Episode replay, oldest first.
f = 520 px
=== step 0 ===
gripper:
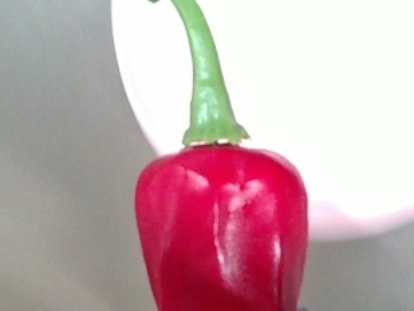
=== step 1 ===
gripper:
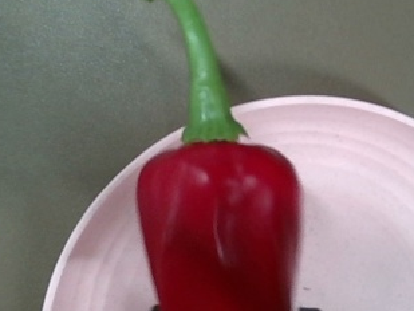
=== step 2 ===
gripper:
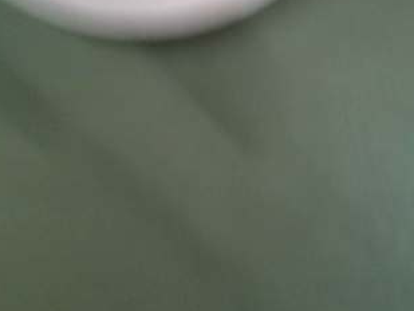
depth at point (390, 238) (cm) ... 25.8
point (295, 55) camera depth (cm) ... 23.9
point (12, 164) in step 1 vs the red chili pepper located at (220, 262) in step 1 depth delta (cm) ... 9.3
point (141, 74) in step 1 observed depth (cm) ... 21.4
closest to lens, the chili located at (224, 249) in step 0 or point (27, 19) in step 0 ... chili located at (224, 249) in step 0
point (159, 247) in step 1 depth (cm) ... 12.8
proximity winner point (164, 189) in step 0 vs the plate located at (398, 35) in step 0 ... point (164, 189) in step 0
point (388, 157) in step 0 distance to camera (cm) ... 25.0
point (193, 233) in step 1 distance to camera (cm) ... 12.3
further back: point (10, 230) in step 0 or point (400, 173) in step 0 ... point (10, 230) in step 0
